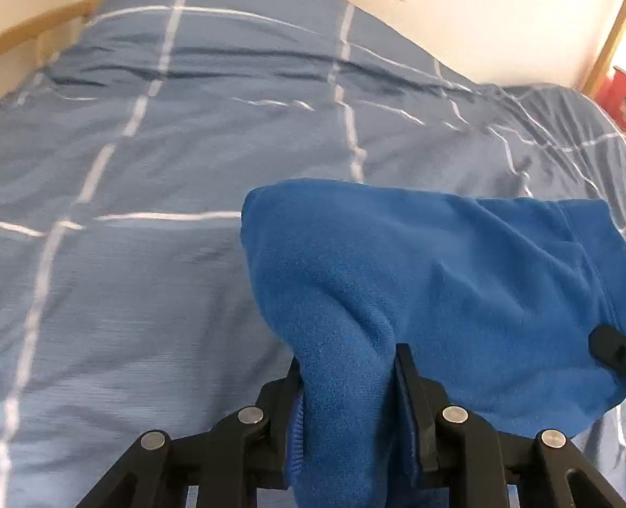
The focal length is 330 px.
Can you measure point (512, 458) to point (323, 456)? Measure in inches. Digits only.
2
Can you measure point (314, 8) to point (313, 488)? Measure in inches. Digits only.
28
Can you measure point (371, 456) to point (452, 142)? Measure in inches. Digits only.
20
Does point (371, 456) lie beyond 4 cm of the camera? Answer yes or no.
Yes
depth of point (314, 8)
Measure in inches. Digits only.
21
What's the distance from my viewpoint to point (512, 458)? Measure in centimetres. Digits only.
6
